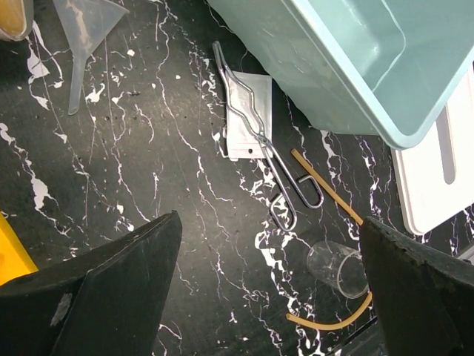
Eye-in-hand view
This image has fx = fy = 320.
Tell me how far the end effector's fingertips are from the teal bin at (366,59).
Answer:
approx. 37.4 cm
